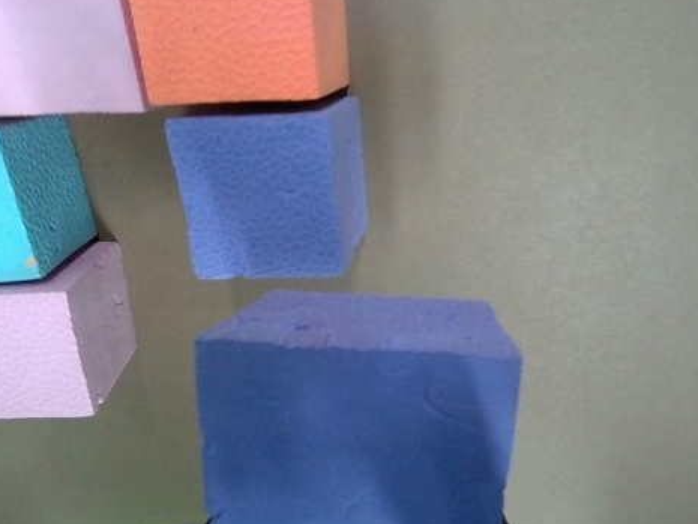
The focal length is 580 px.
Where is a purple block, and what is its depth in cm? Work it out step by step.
Position in the image: (358, 415)
Endpoints: (204, 460), (505, 476)
Apparent size = sqrt((505 - 204)**2 + (476 - 460)**2) = 301 px
Real size ~ 5.6 cm
Distance = focal length * real size / apparent size = 580 * 5.6 / 301 = 10.8 cm
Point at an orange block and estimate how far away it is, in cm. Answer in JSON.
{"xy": [237, 9], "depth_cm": 17.9}
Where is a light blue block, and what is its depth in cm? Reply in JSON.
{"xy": [3, 201], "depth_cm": 21.6}
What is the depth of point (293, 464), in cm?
10.8
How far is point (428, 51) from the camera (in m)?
0.235
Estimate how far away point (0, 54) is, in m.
0.192
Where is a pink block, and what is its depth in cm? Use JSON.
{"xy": [44, 347], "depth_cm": 23.6}
